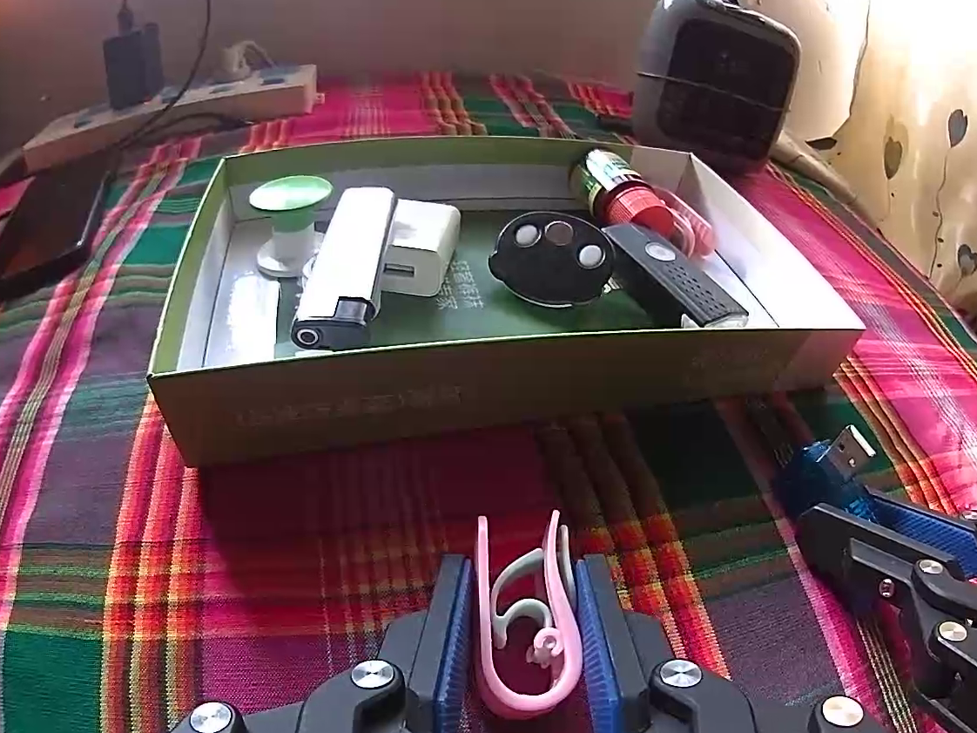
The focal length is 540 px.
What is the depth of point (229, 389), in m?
0.12
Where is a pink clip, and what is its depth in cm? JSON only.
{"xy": [555, 649], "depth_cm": 11.1}
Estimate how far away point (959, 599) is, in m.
0.09
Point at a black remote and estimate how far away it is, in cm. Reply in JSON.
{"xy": [672, 288], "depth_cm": 18.8}
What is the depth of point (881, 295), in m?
0.28
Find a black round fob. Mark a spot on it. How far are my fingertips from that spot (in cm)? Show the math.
Where the fingertips would meet: at (518, 573), depth ≈ 13.1 cm
Black round fob: at (551, 256), depth ≈ 19.1 cm
Ahead = object depth - fingertip depth = 19.1 - 13.1 = 6.0 cm
Right of the fingertips ≈ 1.2 cm
Down from the fingertips ≈ -10.0 cm
Total distance = √(ahead² + right² + down²) = √(6.0² + 1.2² + (-10.0)²) = 11.7 cm
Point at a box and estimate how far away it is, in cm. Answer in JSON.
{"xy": [226, 390], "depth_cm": 11.5}
